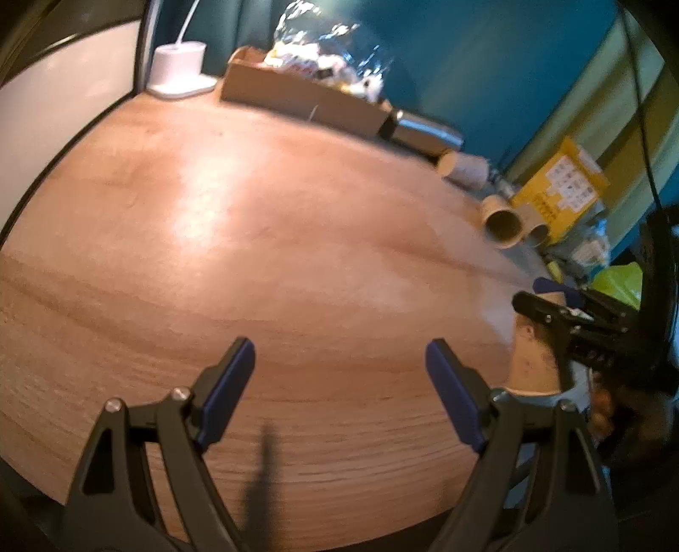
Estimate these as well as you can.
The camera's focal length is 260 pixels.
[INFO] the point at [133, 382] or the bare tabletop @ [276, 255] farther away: The bare tabletop @ [276, 255]
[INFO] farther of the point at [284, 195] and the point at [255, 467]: The point at [284, 195]
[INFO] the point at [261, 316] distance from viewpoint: 161 mm
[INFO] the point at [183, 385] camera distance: 118 mm
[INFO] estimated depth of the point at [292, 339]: 162 mm
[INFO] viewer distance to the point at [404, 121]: 378 mm
